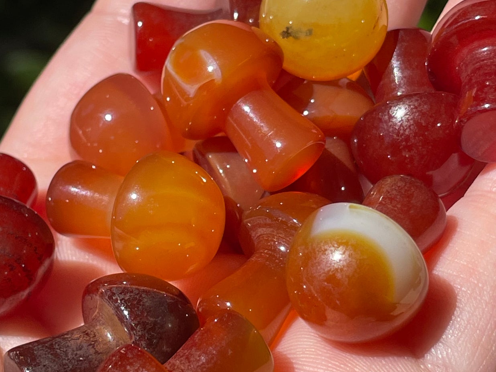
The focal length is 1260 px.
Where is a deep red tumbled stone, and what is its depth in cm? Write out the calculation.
Pixel: (412, 141)
Edge pixels: (352, 132), (473, 161)
Apparent span = sqrt((473 - 352)**2 + (161 - 132)**2) = 124 px
True span ~ 1.7 cm
Depth = focal length * true span / apparent span = 1260 * 1.7 / 124 = 17.3 cm
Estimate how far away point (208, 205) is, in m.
0.165
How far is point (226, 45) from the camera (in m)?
0.170
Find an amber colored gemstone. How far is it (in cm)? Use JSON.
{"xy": [90, 344], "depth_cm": 15.8}
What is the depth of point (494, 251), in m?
0.162
